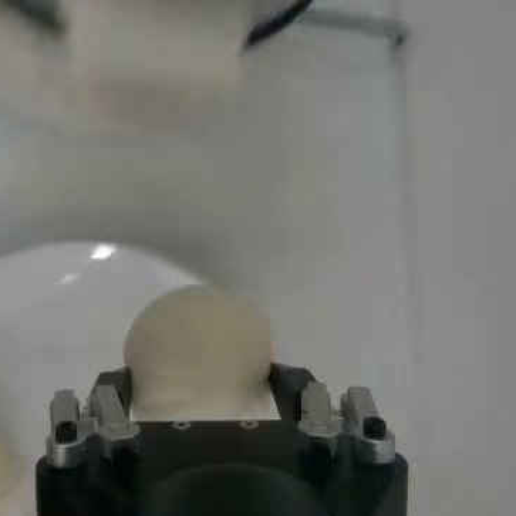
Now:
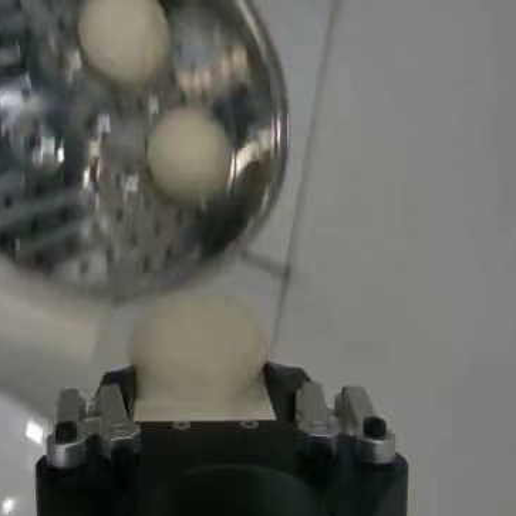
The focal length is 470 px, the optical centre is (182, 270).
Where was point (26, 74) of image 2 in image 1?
out of view
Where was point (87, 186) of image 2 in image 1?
out of view
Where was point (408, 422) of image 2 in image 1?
out of view
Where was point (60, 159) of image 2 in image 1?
out of view
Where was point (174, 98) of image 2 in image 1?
out of view
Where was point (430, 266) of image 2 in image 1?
out of view
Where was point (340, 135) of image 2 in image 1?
out of view
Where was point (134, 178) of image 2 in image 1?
out of view
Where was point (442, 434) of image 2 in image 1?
out of view
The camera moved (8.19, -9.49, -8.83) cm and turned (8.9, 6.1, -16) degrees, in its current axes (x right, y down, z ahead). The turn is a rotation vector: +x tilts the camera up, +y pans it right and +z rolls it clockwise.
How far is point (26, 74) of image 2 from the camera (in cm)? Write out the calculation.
In image 1: out of view, so can't triangulate
Estimated depth ≈ 36.0 cm
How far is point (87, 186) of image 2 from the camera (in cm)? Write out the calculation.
In image 1: out of view, so can't triangulate
Estimated depth ≈ 37.4 cm
